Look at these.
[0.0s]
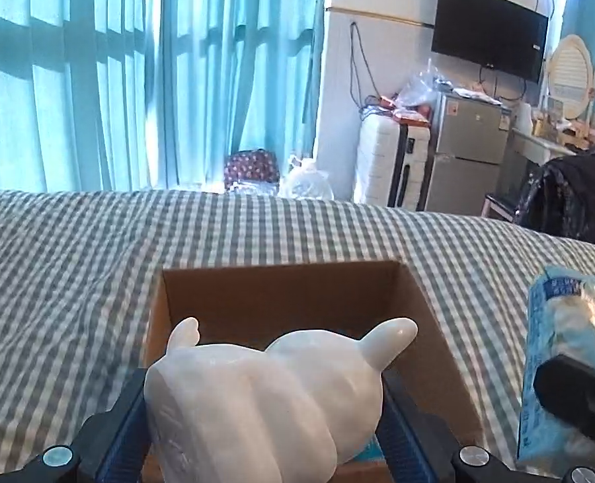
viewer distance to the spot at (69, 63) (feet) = 3.7
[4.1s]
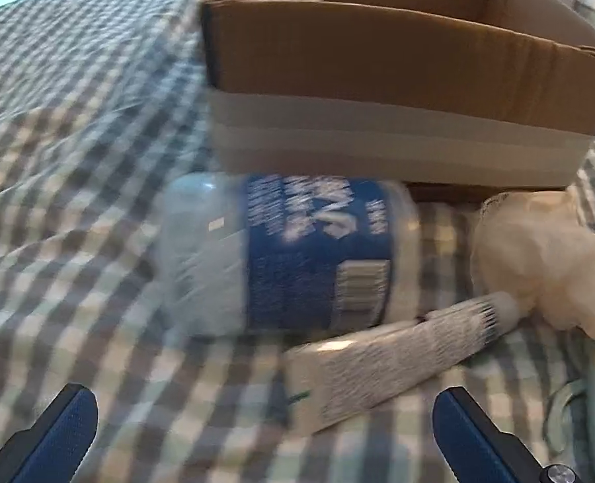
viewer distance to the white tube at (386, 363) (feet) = 0.4
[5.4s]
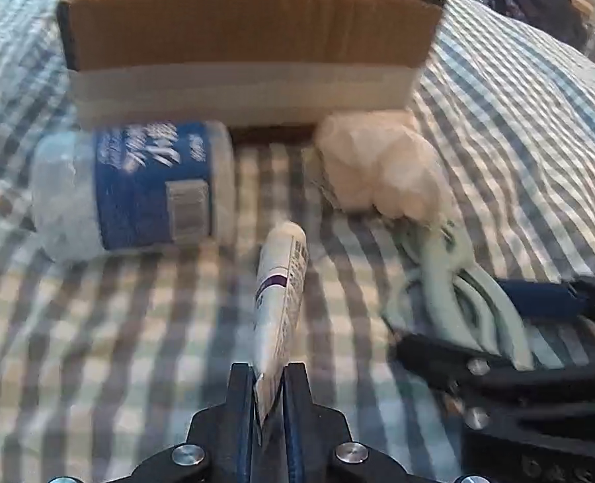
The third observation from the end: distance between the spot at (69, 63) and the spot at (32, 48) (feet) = 0.8
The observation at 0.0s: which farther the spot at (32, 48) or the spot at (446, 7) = spot at (446, 7)
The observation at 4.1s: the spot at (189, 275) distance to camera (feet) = 0.4
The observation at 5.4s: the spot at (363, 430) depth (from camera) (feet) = 0.4
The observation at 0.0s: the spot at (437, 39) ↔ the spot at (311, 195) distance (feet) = 3.8
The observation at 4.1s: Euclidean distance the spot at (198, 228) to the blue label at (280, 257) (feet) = 0.1
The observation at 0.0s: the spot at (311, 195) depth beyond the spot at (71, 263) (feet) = 4.1
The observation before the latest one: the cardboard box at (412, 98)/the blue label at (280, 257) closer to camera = blue label
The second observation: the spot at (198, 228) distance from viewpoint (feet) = 0.4
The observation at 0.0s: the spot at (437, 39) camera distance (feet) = 6.3
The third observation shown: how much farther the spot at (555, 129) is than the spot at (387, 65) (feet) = 0.3
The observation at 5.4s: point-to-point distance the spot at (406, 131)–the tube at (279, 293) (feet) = 0.4
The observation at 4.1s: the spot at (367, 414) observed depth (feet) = 0.4
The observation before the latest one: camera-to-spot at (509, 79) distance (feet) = 0.5
